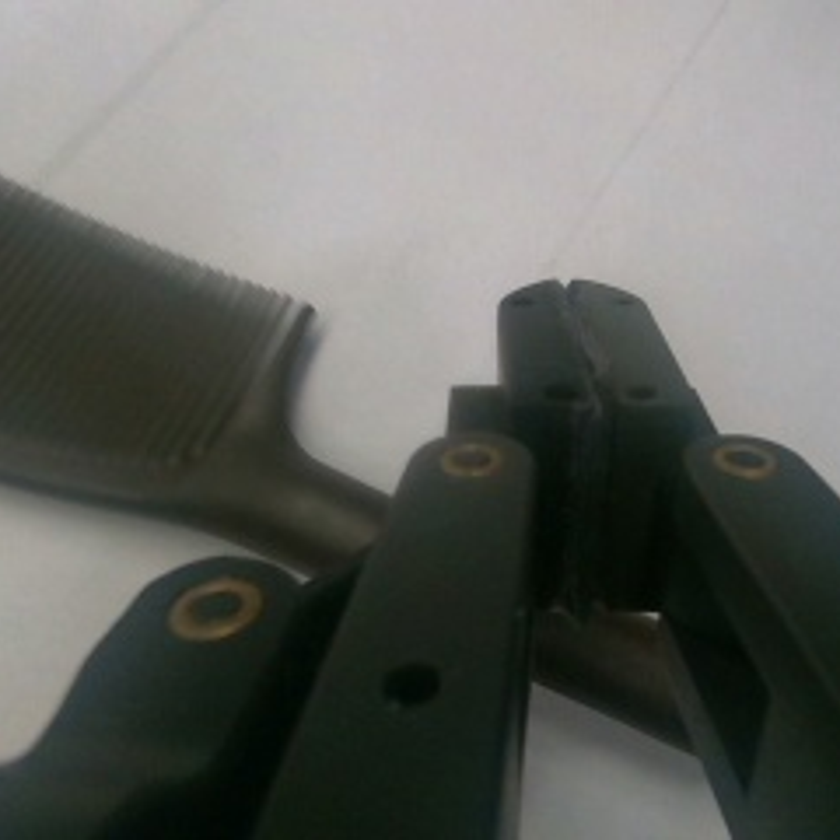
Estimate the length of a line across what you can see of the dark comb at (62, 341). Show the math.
Actual span ~ 5.0 cm
Edges: (0, 477), (113, 233)
Apparent span = sqrt((113 - 0)**2 + (477 - 233)**2) = 269 px
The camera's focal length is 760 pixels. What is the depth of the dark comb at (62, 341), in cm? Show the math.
Distance = focal length * actual span / apparent span = 760 * 5.0 / 269 = 14.1 cm
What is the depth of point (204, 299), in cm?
14.6
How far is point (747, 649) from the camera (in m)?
0.067
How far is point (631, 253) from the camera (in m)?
0.168
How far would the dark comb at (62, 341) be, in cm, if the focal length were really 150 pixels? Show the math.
Distance = focal length * actual span / apparent span = 150 * 5.0 / 269 = 2.8 cm
